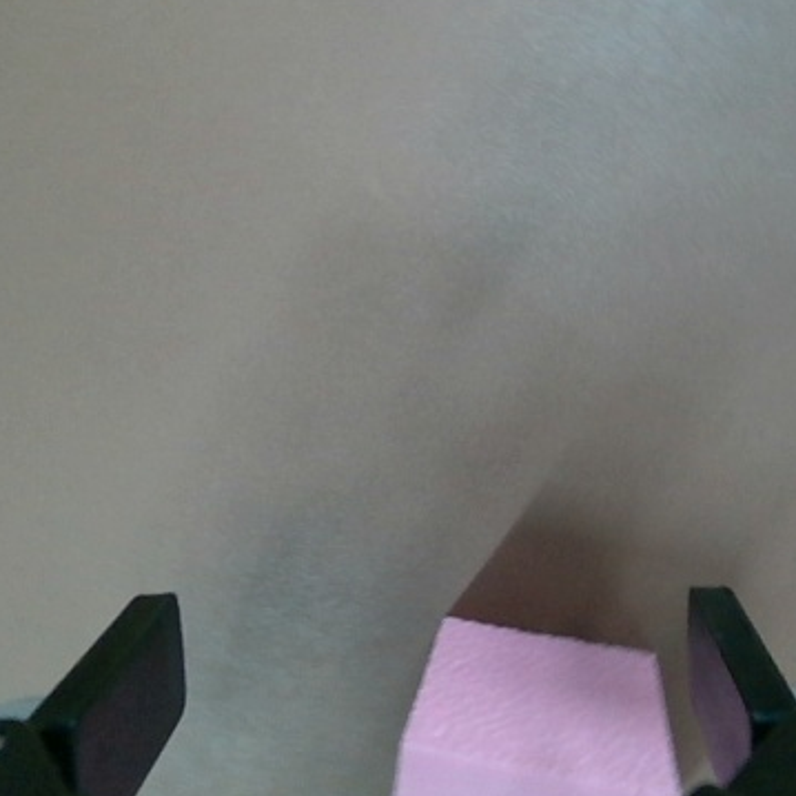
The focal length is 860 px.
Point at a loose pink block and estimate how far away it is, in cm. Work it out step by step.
Position in the image: (522, 723)
Edge pixels: (409, 720), (666, 720)
Apparent size = 666 - 409 = 257 px
Real size ≈ 6.4 cm
Distance from the camera = focal length · real size / apparent size = 860 · 6.4 / 257 = 21.4 cm
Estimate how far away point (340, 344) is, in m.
0.24
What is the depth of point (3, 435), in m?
0.25
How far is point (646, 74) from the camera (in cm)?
22.3
